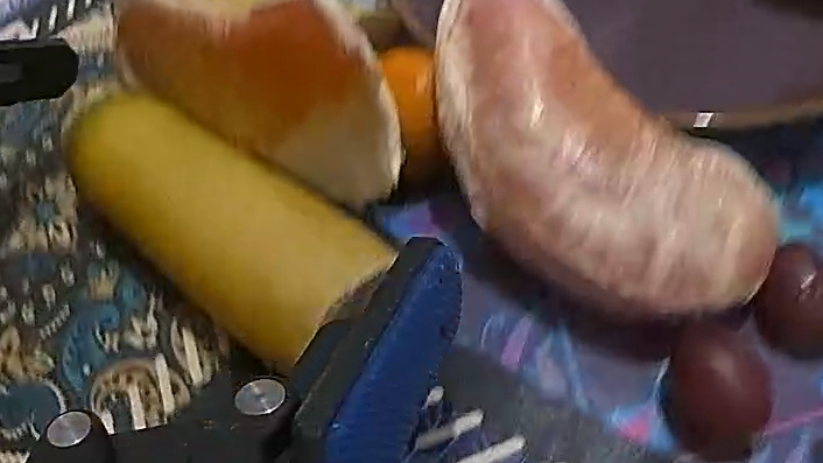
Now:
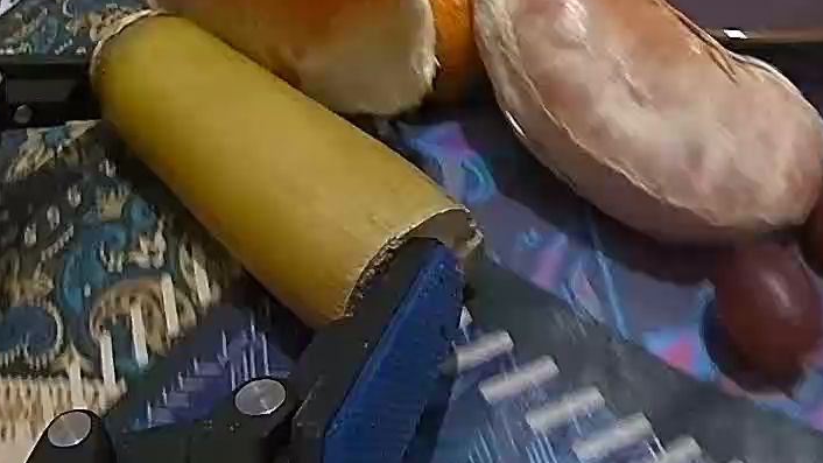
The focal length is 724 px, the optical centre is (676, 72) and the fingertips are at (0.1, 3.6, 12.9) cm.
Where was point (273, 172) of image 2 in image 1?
[255, 245]
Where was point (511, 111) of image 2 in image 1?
[474, 200]
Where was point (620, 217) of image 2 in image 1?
[580, 302]
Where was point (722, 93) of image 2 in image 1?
[674, 182]
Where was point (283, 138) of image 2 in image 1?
[263, 215]
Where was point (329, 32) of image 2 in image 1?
[300, 125]
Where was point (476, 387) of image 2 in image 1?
[449, 461]
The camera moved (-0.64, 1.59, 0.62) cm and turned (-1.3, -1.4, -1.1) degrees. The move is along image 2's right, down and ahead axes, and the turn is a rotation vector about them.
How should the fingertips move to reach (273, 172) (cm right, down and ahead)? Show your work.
Match in image 1: (255, 245)
Lens distortion: too large to triangulate
Depth ≈ 11.8 cm
Right of the camera ≈ -7.5 cm
Down from the camera ≈ 1.8 cm
From the fingertips = (right, down, depth) − fingertips = (-7.5, 1.8, 11.8) − (0.1, 3.6, 12.9) = (-7.6, -1.8, -1.1) cm
Between the fingers? no
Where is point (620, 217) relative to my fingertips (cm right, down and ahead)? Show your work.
Match in image 1: (580, 302)
Lens distortion: too large to triangulate
Depth ≈ 14.3 cm
Right of the camera = (x − centre x) × depth ÷ focal length = (620 − 676) × 14.3 ÷ 724 = -1.1 cm
Down from the camera = (y − centre y) × depth ÷ focal length = (217 − 72) × 14.3 ÷ 724 = 2.9 cm
From the fingertips = (right, down, depth) − fingertips = (-1.1, 2.9, 14.3) − (0.1, 3.6, 12.9) = (-1.2, -0.7, 1.4) cm
Between the fingers? no
